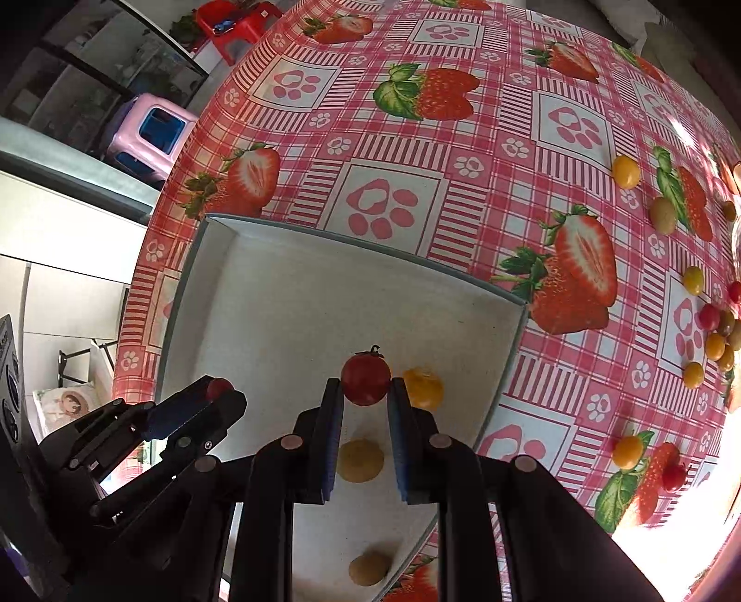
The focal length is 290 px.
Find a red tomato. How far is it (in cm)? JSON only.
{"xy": [366, 375], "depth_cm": 11.3}
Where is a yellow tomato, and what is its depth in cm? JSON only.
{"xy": [423, 385], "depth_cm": 13.4}
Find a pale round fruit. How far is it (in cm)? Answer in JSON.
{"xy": [361, 456], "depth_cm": 13.6}
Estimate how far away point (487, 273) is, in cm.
15.1
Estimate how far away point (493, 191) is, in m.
0.153
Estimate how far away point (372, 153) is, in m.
0.179
